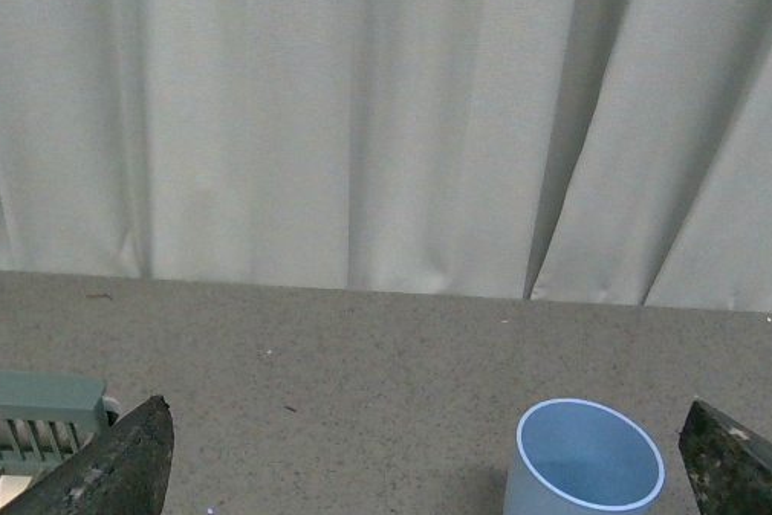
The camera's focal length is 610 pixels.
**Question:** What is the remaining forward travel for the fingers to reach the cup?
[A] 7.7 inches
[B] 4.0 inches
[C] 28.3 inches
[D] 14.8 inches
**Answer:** A

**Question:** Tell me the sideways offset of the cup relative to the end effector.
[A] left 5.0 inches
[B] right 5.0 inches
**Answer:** B

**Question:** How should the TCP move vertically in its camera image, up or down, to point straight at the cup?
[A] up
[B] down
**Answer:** B

